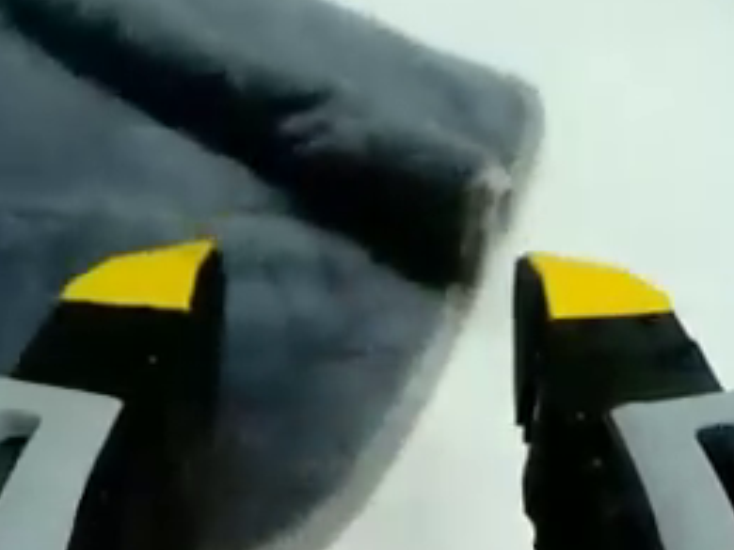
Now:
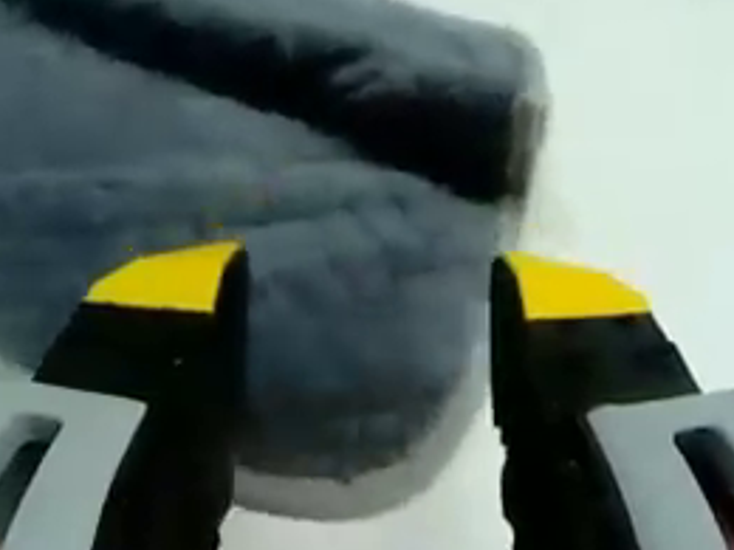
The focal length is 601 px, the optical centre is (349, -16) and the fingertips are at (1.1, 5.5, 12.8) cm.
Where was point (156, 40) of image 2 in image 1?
[115, 62]
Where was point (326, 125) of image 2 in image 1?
[270, 174]
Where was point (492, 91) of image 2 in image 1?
[450, 165]
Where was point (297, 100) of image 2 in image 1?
[245, 143]
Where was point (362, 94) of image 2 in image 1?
[309, 148]
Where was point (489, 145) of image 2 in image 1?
[440, 222]
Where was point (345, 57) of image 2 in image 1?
[298, 105]
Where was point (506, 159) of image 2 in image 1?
[459, 238]
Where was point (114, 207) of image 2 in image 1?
[20, 235]
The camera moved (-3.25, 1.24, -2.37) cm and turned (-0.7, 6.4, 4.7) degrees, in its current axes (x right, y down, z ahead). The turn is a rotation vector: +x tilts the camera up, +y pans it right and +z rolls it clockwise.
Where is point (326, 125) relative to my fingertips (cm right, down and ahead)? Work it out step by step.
Same point in image 1: (270, 174)
Lens distortion: small
With the camera's turn undone = (270, 174) rotated by (0.7, -6.4, -4.7) degrees = (217, 178)
Disparity in x = 217 − 326 = -109 px
Pixels from centre = 217 − 349 = -132 px
Depth = (focal length × move right − pixels from centre × move ahead) ÷ disparity = (601 × (-3.25) − (-132) × (-2.37)) ÷ (-109) = (-1953.25 − 312.84) ÷ (-109) = -2266.09 ÷ (-109) = 20.8 cm
Right of the camera = (x − centre x) × depth ÷ focal length = (326 − 349) × 20.8 ÷ 601 = -0.8 cm
Down from the camera = (y − centre y) × depth ÷ focal length = (125 − (-16)) × 20.8 ÷ 601 = 4.9 cm
From the fingertips = (right, down, depth) − fingertips = (-0.8, 4.9, 20.8) − (1.1, 5.5, 12.8) = (-1.9, -0.6, 8.0) cm
Between the fingers? no
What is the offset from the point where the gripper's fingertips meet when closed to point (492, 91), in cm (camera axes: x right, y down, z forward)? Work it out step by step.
Same point in image 1: (450, 165)
Lens distortion: small
With the camera's turn undone = (450, 165) rotated by (0.7, -6.4, -4.7) degrees = (396, 149)
Disparity in x = 396 − 492 = -96 px
Pixels from centre = 396 − 349 = 47 px
Depth = (focal length × move right − pixels from centre × move ahead) ÷ disparity = (601 × (-3.25) − 47 × (-2.37)) ÷ (-96) = (-1953.25 − (-111.39)) ÷ (-96) = -1841.86 ÷ (-96) = 19.2 cm
Right of the camera ≈ 4.7 cm
Down from the camera ≈ 3.5 cm
From the fingertips = (right, down, depth) − fingertips = (4.7, 3.5, 19.2) − (1.1, 5.5, 12.8) = (3.6, -2.0, 6.4) cm
Between the fingers? no
